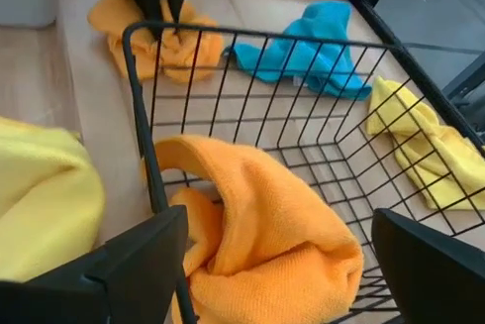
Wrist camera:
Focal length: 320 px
Q: With the top teal towel at (323, 23) as the goal, is the required motion of the cloth at (470, 167) to the left or to the right in the image?
A: left
Q: Hey, in this wrist-cam shot, is the cloth at (470, 167) down or up from the top teal towel at (323, 23)?
A: down
